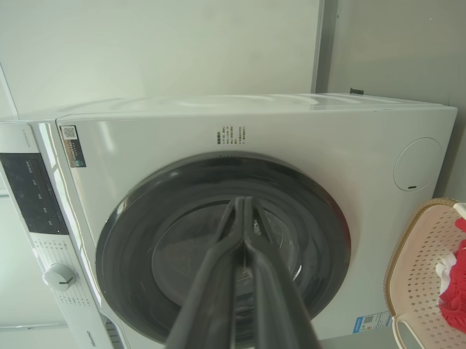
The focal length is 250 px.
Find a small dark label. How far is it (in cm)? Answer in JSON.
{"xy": [68, 130], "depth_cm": 37.2}
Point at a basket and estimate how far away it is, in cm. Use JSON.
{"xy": [431, 238], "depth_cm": 44.1}
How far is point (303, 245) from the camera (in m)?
0.50
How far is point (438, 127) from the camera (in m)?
0.45
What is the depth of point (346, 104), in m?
0.48
